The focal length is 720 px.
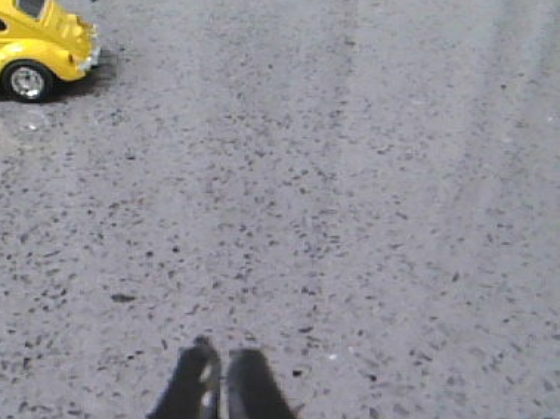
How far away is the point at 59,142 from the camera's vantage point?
0.805ft

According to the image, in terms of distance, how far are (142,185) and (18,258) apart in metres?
0.048

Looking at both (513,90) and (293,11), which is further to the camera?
(293,11)

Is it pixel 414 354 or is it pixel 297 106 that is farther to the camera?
pixel 297 106

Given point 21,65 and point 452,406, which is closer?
point 452,406

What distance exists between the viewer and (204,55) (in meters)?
0.304

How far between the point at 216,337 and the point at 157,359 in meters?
0.016

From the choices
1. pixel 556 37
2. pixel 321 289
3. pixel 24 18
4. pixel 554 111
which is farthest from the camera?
pixel 556 37

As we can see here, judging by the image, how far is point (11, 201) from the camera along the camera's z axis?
217 millimetres

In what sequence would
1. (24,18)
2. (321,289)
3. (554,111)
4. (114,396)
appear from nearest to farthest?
1. (114,396)
2. (321,289)
3. (24,18)
4. (554,111)

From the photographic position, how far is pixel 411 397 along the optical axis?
17.0 centimetres

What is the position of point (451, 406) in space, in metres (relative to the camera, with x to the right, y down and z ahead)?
(0.039, 0.045, 0.169)

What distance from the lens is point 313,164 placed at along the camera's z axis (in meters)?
0.243

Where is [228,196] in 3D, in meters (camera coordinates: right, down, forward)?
(-0.016, -0.004, 0.226)

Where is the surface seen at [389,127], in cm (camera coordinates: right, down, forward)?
(3.9, -3.0, 26.5)

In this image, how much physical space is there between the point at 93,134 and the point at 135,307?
88mm

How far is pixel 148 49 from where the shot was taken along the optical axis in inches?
12.04

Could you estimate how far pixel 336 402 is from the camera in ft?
0.549

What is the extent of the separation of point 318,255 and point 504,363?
0.183 ft

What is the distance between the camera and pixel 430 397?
0.170 metres

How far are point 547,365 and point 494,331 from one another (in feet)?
0.047

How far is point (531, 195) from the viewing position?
237mm

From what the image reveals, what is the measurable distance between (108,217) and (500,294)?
0.113m
